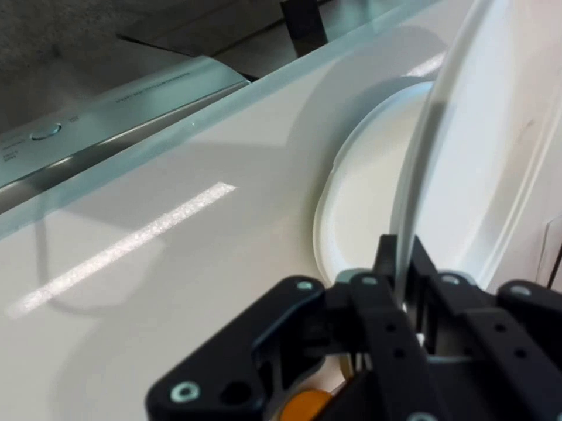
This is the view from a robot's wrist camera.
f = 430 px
Measure the straight-line distance from pixel (65, 341) to the counter at pixel (187, 304).
1: 4.2 centimeters
2: 8.2 centimeters
Answer: 2
Can you tell how far the counter at pixel (187, 304) is from the camera?
1: 33.6 centimeters
2: 63.2 centimeters
Answer: 1
From the camera, how far is pixel (314, 155)?
1: 66.8 centimeters
2: 33.4 centimeters
3: 133.2 centimeters
Answer: 2
what depth is pixel (370, 350) at
1: 17.7 centimeters
2: 9.0 centimeters
Answer: 2
For pixel (291, 38) and pixel (366, 381), whose distance to the camera is larger?
1: pixel (291, 38)
2: pixel (366, 381)
Answer: 1
Along the camera's optical axis, how much farther is pixel (90, 217) than pixel (395, 362)?
1: 19.5 centimeters
2: 10.7 centimeters
Answer: 1
Work out how far pixel (65, 341) is from the camera's viewpoint.
1: 116.2 centimeters
2: 30.4 centimeters
3: 74.3 centimeters
4: 47.5 centimeters
Answer: 2
Give me the direct distance from pixel (395, 362) to pixel (291, 38).
1: 38.9 centimeters
2: 80.8 centimeters
Answer: 1
